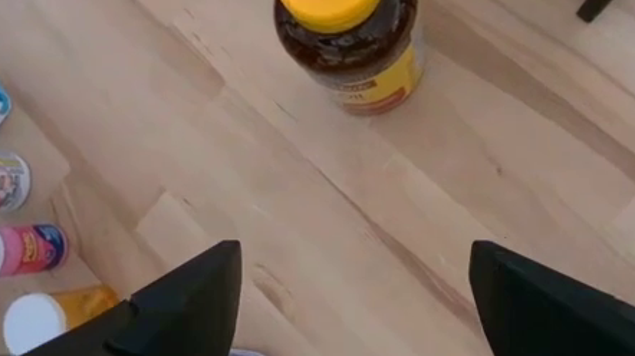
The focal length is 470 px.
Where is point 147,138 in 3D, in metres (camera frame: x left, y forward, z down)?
(0.134, 0.367, -0.031)

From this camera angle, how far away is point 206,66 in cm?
35.9

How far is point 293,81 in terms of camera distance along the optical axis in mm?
340

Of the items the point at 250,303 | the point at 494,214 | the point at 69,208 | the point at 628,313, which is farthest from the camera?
the point at 69,208

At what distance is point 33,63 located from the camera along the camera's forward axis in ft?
1.315

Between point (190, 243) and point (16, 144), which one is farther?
point (16, 144)

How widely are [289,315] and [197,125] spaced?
15.7 centimetres

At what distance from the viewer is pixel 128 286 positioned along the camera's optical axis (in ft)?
1.189

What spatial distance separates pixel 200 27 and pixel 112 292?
21.7cm

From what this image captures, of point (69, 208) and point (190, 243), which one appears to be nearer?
point (190, 243)

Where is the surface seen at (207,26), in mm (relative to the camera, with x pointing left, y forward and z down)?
(85, 361, -118)

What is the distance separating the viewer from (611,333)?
0.210 feet

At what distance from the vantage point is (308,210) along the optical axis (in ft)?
1.086

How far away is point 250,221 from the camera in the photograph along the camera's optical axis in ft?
1.118

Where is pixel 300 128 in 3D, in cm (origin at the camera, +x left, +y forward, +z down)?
(1.2, 33.7, -3.6)

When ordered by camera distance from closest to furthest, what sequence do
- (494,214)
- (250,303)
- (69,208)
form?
(494,214)
(250,303)
(69,208)

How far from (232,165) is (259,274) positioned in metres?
0.083

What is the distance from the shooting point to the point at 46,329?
0.986ft

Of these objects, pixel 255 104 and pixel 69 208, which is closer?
pixel 255 104

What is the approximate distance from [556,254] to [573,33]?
142 mm

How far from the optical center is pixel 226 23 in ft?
1.172

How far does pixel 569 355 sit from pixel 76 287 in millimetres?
386

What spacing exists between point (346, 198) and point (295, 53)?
0.410 ft
